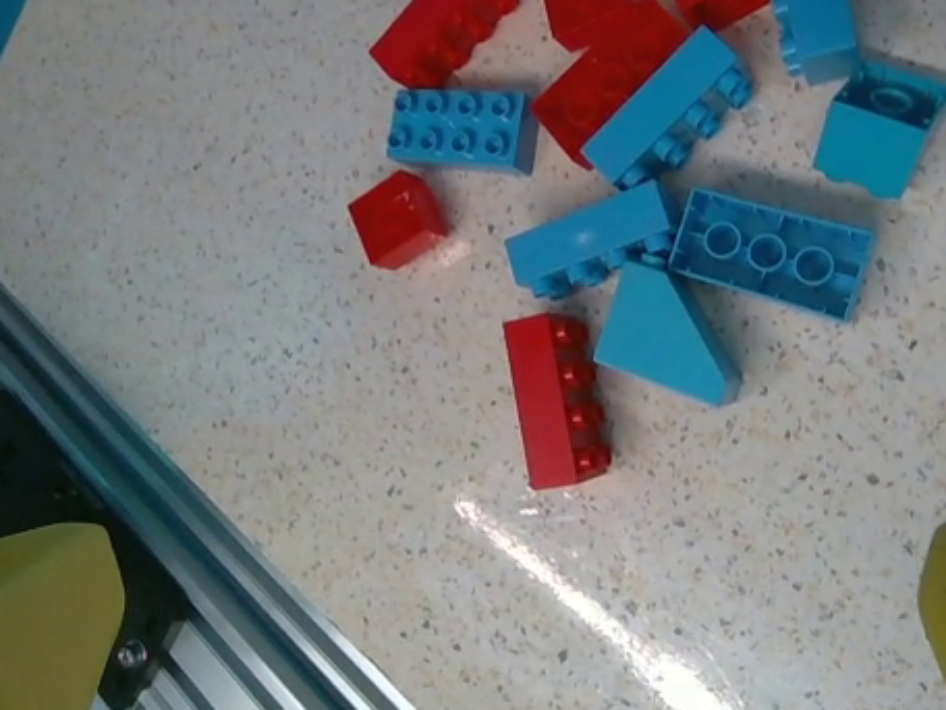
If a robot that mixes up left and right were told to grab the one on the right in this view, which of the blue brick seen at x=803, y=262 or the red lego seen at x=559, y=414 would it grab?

the red lego

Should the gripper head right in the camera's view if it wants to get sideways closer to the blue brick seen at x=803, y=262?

yes

